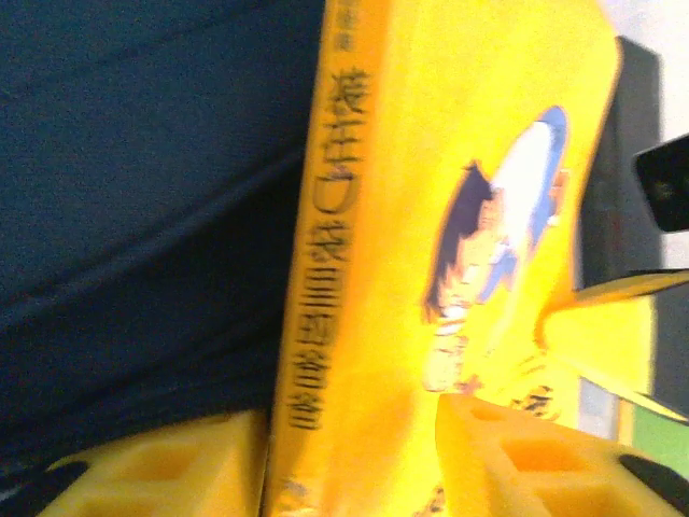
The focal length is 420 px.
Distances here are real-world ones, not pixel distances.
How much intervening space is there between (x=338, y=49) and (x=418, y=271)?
44 millimetres

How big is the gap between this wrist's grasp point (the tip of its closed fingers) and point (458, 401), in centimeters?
2.3

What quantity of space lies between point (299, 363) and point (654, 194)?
0.208 m

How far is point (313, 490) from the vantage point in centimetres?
7.8

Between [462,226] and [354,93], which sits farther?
[462,226]

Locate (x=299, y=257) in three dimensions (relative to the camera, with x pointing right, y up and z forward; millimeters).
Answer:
(-8, 0, 74)

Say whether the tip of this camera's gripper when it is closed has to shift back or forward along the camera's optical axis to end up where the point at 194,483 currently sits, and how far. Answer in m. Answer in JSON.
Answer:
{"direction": "back", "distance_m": 0.034}

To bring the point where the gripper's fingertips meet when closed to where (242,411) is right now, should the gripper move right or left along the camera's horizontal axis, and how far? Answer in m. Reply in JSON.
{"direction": "left", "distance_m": 0.022}

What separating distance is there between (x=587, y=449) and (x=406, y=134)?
0.195 feet

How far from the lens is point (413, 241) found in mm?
83

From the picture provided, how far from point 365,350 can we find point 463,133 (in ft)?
0.160

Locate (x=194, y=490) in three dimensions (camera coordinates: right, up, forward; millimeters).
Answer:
(-21, -33, 58)

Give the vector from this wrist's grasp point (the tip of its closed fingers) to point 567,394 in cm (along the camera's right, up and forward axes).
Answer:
(8.9, -2.2, 7.7)

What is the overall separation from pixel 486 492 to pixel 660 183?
0.647 feet

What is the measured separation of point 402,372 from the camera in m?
0.090

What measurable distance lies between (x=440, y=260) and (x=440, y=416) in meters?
0.035

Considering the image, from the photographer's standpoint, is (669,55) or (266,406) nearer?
(266,406)

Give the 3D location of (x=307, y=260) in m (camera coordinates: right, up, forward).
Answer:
(-0.007, -0.001, 0.074)

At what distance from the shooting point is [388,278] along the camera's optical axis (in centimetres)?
8.0

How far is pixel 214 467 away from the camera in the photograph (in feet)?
0.211

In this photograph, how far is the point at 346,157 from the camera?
0.071m

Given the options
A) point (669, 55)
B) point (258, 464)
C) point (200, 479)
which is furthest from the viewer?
point (669, 55)

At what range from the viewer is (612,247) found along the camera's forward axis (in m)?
0.266

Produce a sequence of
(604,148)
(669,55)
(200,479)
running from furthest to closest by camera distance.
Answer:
(669,55)
(604,148)
(200,479)

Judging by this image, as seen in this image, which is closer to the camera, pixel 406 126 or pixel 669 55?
pixel 406 126

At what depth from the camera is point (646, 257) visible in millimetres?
303

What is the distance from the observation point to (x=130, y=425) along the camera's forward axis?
0.249 ft
